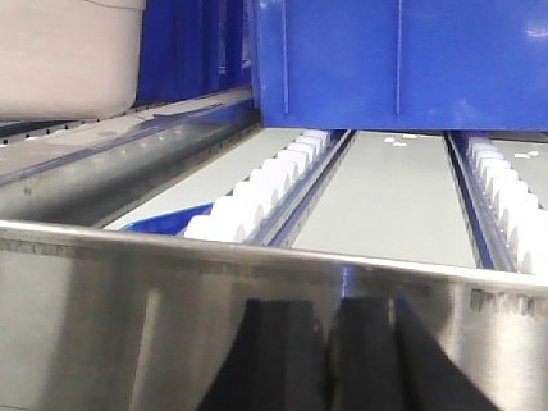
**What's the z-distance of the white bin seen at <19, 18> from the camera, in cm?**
46.9 centimetres

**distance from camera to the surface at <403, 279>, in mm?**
163 millimetres

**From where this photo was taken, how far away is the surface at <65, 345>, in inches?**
7.3 inches

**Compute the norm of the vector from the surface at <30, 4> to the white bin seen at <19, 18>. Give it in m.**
0.013 metres

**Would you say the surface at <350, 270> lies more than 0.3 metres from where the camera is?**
no

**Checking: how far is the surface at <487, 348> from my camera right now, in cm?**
16.0 centimetres

